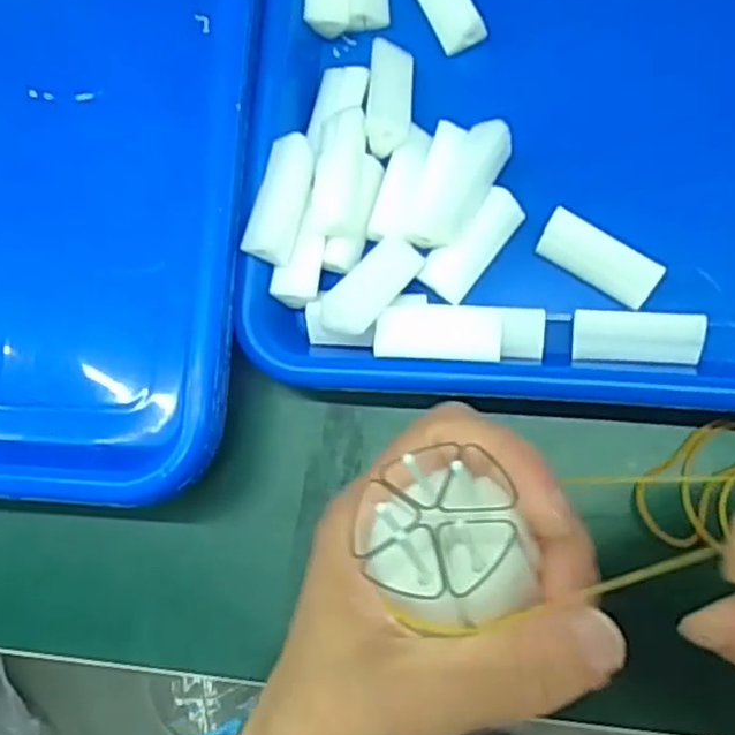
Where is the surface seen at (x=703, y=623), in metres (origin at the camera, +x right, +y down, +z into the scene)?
(0.083, 0.064, 0.185)

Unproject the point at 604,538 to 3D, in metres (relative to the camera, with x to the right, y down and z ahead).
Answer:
(0.091, 0.066, 0.287)

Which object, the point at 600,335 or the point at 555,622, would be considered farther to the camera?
the point at 600,335

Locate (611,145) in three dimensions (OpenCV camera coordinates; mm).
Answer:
(101, -92, 312)

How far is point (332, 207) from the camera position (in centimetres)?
29.3

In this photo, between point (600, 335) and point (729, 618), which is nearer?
point (729, 618)

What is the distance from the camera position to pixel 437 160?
295 millimetres

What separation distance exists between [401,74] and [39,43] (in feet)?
0.521

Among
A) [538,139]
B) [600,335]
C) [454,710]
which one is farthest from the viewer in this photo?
[538,139]

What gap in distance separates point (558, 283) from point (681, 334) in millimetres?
50

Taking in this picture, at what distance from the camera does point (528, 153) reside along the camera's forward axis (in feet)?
0.996

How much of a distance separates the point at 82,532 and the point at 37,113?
17.6cm

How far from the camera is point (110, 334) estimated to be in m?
0.306

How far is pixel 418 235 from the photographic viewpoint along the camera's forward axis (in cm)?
29.5

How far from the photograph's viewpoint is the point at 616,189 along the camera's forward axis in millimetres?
306

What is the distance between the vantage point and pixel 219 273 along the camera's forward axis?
27.6 centimetres

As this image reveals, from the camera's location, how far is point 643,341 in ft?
0.900

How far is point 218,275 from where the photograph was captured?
10.85 inches

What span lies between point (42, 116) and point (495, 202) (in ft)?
0.638

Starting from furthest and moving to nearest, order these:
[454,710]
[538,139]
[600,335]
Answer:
[538,139] → [600,335] → [454,710]

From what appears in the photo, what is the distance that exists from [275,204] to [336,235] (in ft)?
0.086

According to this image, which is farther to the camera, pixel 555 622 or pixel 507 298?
pixel 507 298

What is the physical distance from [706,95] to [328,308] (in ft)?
0.603
